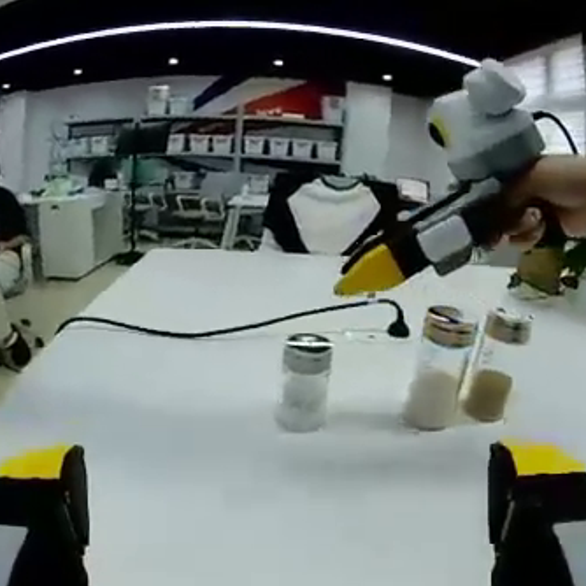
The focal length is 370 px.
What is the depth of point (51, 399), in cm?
33.0
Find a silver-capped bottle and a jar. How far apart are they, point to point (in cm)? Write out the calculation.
Silver-capped bottle: pixel (304, 381), depth ≈ 32.4 cm
Jar: pixel (439, 369), depth ≈ 33.1 cm
Gap across the image ≈ 13.2 cm
Depth gap = 33.1 − 32.4 = 0.7 cm
Distance = √(gap across the image² + depth gap²) = √(13.2² + 0.7²) = 13.2 cm
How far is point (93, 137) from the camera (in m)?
4.58
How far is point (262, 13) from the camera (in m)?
3.08
